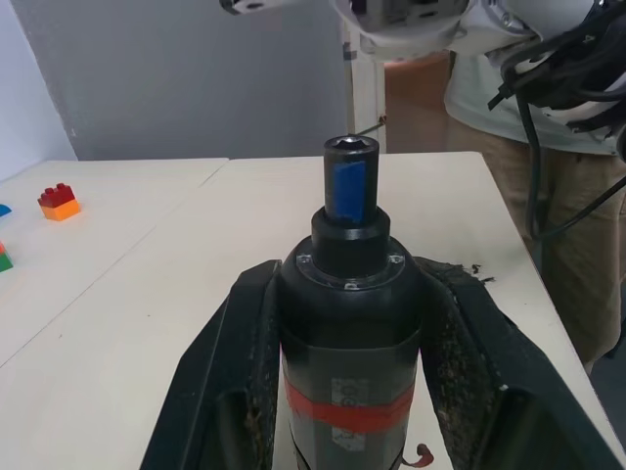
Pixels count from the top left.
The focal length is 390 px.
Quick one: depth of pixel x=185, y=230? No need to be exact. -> about 43 cm
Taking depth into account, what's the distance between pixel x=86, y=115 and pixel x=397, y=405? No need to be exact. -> about 86 cm
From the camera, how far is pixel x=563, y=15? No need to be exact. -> about 18 cm
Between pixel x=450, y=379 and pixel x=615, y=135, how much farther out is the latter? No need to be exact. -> about 16 cm
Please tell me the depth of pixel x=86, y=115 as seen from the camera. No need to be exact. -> about 75 cm
